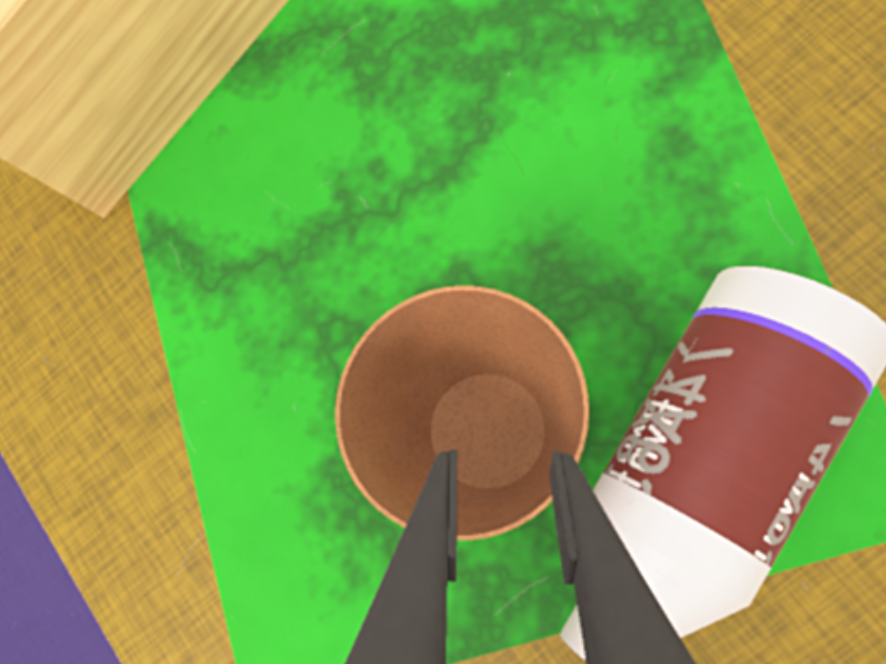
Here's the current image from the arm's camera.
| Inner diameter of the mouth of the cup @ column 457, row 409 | 0.072 m |
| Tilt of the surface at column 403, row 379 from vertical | 13° |
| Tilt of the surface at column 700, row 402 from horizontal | 32° |
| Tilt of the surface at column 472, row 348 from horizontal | 73° |
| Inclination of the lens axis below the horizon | 73° |
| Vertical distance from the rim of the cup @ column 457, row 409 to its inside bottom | 0.071 m |
